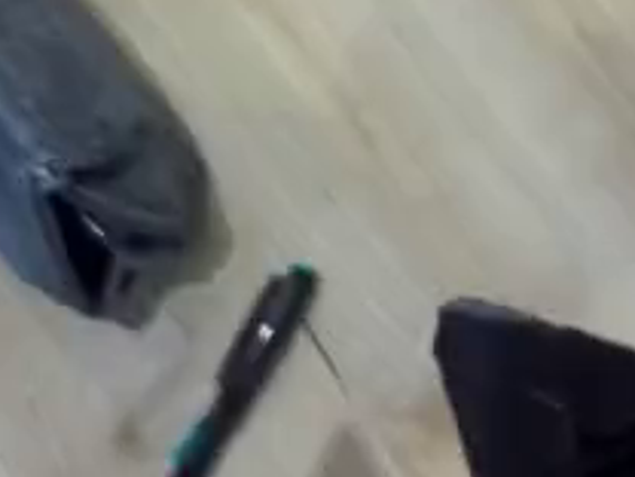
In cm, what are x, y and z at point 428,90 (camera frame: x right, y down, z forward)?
(4.1, -5.6, 43.5)

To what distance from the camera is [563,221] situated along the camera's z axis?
0.414m

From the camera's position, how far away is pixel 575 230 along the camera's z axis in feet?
1.354

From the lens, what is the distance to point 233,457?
1.388 feet

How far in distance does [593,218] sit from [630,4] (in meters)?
0.080

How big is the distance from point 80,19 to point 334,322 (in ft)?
0.499

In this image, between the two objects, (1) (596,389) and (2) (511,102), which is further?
(2) (511,102)

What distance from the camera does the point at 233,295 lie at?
436mm

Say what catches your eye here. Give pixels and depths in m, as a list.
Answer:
- black pen (221, 420): 0.420 m
- bag (1, 105): 0.378 m

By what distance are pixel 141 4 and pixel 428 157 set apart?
14.0cm

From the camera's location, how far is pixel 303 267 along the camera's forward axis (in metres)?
0.422

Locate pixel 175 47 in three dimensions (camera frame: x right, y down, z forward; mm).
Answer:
(-59, -79, 461)

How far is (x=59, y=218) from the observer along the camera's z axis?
38.3 centimetres

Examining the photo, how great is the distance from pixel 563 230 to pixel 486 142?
43 millimetres

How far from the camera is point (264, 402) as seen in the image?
1.392ft

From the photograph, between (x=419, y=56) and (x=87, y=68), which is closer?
(x=87, y=68)

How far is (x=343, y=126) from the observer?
0.439 metres

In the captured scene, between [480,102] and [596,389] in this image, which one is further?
[480,102]
